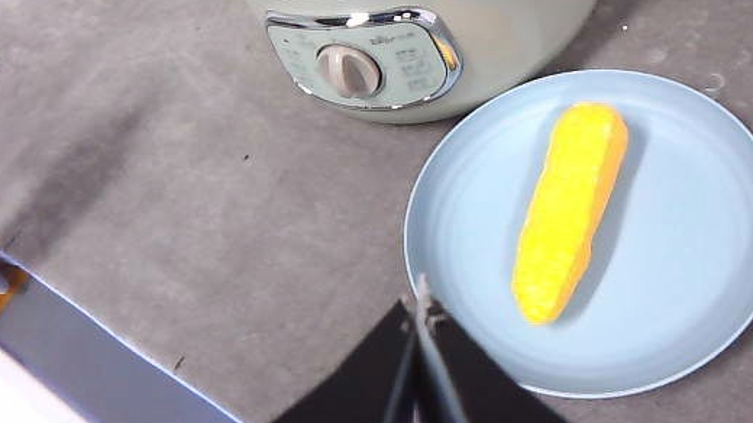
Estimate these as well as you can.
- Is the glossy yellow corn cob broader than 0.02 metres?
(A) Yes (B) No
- (A)
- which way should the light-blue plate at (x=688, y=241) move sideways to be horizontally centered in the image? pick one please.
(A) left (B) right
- (A)
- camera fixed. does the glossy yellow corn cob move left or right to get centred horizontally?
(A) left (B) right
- (A)
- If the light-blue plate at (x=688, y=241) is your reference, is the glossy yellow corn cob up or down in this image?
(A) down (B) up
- (B)
